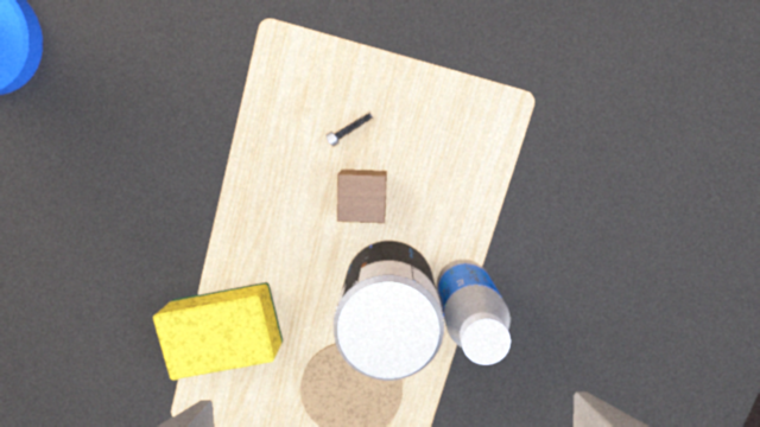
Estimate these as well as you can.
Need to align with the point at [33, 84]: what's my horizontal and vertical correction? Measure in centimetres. left 29, then up 12
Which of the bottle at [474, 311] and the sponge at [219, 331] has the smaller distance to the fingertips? bottle
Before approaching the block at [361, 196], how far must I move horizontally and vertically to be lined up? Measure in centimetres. left 2, then up 3
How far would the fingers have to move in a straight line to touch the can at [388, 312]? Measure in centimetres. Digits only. 21
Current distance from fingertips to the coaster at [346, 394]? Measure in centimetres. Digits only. 35
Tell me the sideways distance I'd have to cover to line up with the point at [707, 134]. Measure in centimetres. right 25
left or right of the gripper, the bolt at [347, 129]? left
